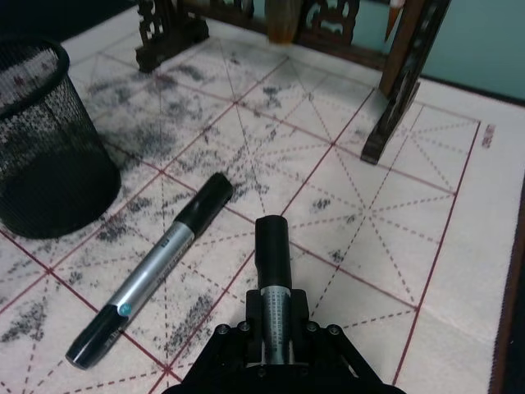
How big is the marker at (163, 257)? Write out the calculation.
Physical span ≈ 13.5 cm
Edges: (75, 365), (227, 180)
Apparent span = √((227 − 75)² + (365 − 180)²) = 239 px
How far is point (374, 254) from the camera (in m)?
0.207
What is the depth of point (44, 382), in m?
0.162
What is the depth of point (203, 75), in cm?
33.5
